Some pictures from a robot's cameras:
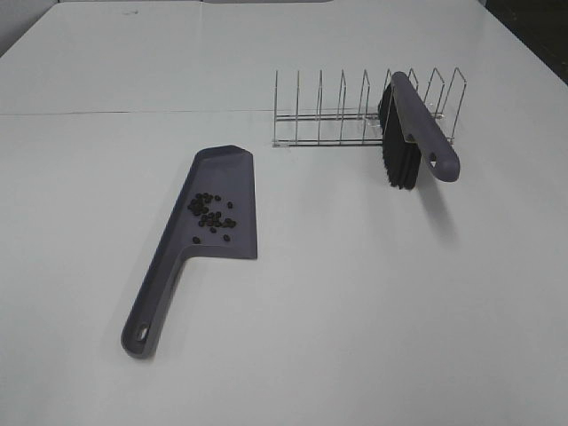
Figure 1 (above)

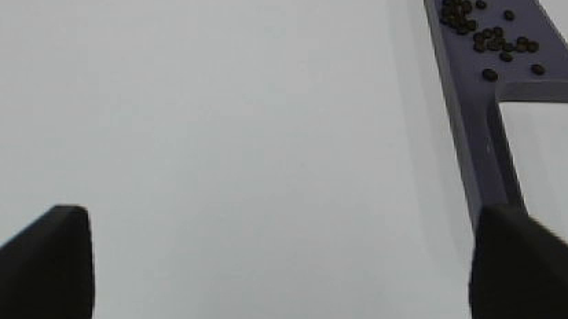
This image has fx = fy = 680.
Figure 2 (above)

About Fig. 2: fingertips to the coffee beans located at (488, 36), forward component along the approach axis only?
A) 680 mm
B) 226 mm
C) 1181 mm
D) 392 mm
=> D
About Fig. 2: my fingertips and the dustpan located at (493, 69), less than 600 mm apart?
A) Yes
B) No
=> A
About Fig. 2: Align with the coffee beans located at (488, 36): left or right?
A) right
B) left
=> A
